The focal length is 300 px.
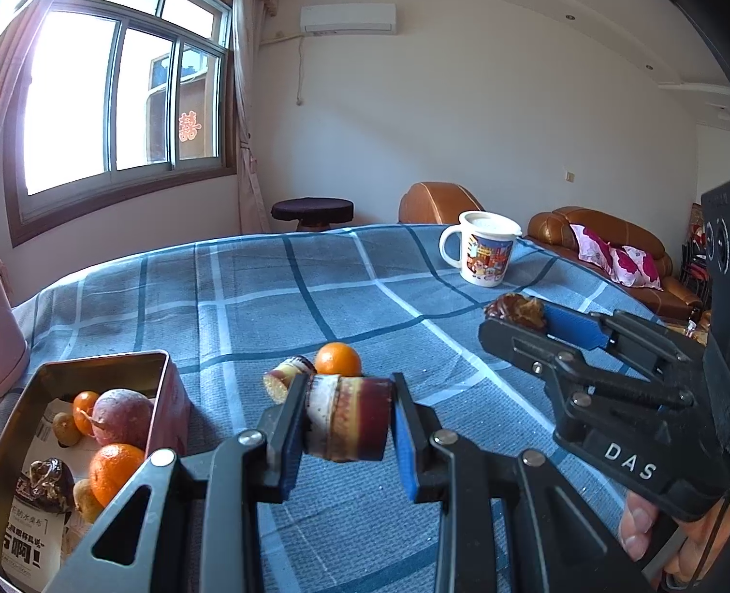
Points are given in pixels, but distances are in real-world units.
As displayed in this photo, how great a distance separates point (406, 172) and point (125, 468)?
2524 mm

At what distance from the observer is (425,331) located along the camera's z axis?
30.8cm

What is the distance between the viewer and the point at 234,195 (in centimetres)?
210.3

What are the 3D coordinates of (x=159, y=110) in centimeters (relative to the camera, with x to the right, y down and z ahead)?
(-117.6, -111.0, 115.7)

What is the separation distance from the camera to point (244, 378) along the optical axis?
0.223 meters

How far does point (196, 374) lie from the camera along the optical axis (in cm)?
22.5

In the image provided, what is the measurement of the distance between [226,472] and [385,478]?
12.8 centimetres

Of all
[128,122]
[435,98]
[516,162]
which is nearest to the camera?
[128,122]

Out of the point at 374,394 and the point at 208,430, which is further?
the point at 208,430

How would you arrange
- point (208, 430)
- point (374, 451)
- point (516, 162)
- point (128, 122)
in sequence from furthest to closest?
point (516, 162) > point (128, 122) > point (208, 430) > point (374, 451)

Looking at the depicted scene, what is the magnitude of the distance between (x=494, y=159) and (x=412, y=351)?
251.3cm

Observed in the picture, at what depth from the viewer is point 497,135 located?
2.081m

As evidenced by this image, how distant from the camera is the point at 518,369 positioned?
254mm

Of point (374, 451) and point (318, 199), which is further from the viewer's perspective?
point (318, 199)

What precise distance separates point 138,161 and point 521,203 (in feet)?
9.493

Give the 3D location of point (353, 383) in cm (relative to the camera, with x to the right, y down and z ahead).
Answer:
(-0.4, 3.1, 10.3)

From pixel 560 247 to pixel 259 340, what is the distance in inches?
97.43

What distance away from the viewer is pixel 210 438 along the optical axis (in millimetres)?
166

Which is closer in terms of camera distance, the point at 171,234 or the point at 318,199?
the point at 171,234

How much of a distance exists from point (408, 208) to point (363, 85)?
1231mm

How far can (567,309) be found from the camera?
0.137m

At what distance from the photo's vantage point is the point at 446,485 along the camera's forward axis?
6.3 centimetres

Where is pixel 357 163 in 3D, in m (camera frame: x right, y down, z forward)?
(-0.048, -1.113, 2.292)
